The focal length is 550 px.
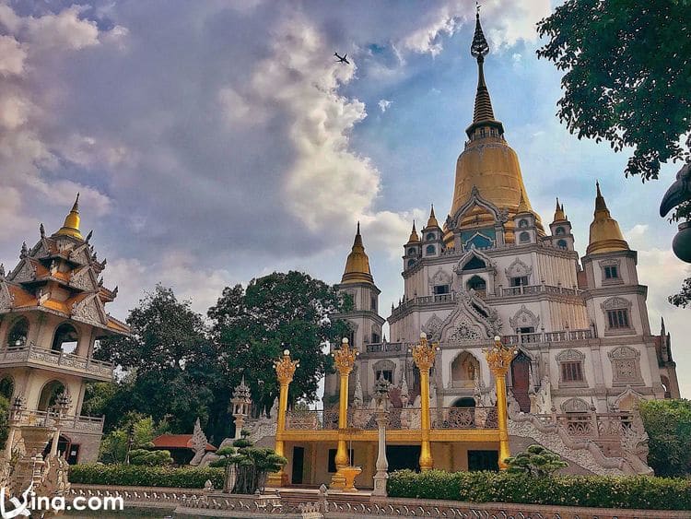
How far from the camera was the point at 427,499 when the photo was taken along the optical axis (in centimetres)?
1741

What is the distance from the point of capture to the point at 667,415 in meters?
24.0

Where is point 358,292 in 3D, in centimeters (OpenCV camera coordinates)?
(100, 248, 4122)

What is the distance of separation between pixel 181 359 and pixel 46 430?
21.1 meters

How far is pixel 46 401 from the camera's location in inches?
1141

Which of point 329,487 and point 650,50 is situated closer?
point 650,50

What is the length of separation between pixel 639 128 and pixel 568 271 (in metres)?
29.1

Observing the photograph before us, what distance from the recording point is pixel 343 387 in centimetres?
2323

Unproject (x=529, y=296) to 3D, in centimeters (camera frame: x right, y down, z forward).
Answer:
(1201, 241, 3597)

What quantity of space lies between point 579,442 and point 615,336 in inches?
573

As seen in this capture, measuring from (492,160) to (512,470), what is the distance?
3315 centimetres

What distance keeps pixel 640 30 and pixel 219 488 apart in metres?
18.6

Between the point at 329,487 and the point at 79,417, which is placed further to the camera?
the point at 79,417

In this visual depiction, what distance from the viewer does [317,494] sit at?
20188mm

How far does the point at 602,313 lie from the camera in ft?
109

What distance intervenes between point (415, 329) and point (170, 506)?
2244cm

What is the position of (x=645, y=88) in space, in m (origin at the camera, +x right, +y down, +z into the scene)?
(5.89, -3.37, 10.82)

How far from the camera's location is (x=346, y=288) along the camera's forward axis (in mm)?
41625

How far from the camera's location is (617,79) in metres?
11.6

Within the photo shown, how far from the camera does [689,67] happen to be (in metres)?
9.58

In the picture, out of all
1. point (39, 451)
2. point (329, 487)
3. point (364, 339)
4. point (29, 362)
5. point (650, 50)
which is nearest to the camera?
point (650, 50)

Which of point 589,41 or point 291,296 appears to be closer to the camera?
point 589,41

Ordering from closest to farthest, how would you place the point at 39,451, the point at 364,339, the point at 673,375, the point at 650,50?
the point at 650,50, the point at 39,451, the point at 673,375, the point at 364,339
